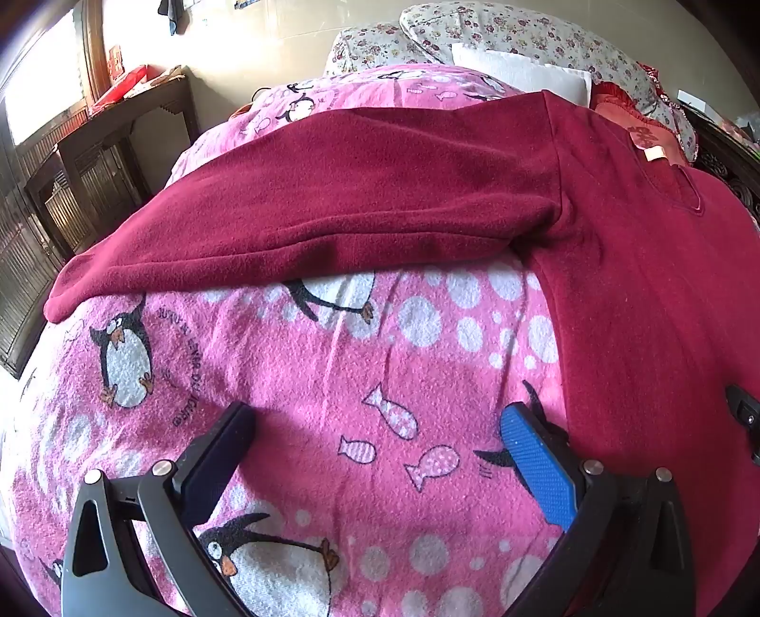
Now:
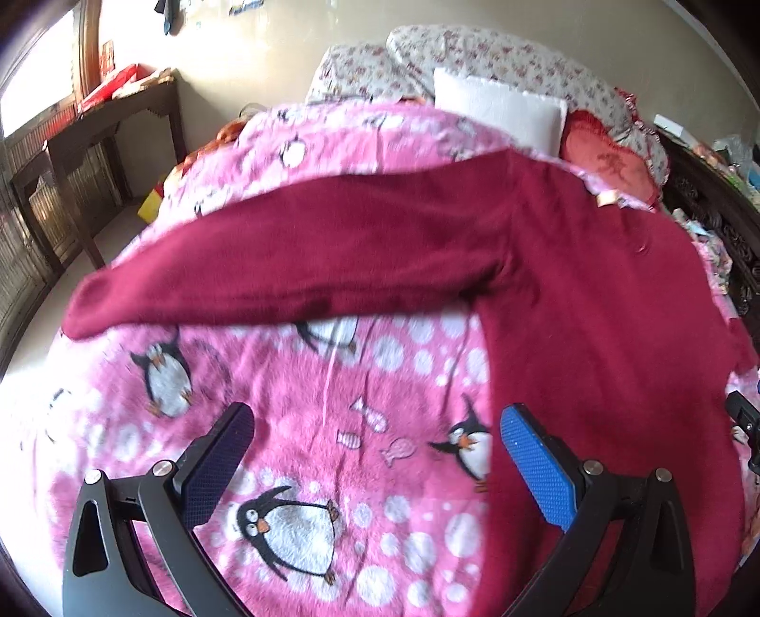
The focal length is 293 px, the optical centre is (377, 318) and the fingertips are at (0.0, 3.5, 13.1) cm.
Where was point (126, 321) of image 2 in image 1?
[95, 293]
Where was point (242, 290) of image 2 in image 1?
[221, 243]
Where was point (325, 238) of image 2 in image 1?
[334, 177]
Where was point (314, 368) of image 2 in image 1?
[311, 344]
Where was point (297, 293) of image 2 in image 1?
[290, 239]
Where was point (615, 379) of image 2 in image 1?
[696, 357]
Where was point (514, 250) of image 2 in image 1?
[569, 196]
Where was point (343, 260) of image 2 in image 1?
[355, 199]
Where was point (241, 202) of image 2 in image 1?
[234, 150]
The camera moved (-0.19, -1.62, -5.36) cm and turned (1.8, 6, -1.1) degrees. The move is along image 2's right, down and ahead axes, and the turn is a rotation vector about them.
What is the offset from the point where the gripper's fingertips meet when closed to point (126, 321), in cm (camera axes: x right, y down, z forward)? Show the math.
Match in image 1: (95, 293)
Lens distortion: too large to triangulate
Depth by eye ≈ 14.2 cm
Right of the camera ≈ -16.8 cm
Down from the camera ≈ 0.1 cm
Offset = (right, down, depth) - fingertips = (-16.8, 0.1, 14.2) - (0.0, 3.5, 13.1) = (-16.8, -3.4, 1.1) cm
Between the fingers? no
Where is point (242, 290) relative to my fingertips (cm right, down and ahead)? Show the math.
Match in image 1: (221, 243)
Lens distortion: too large to triangulate
Depth by eye ≈ 16.8 cm
Right of the camera ≈ -8.4 cm
Down from the camera ≈ -1.8 cm
Offset = (right, down, depth) - fingertips = (-8.4, -1.8, 16.8) - (0.0, 3.5, 13.1) = (-8.4, -5.3, 3.7) cm
Between the fingers? no
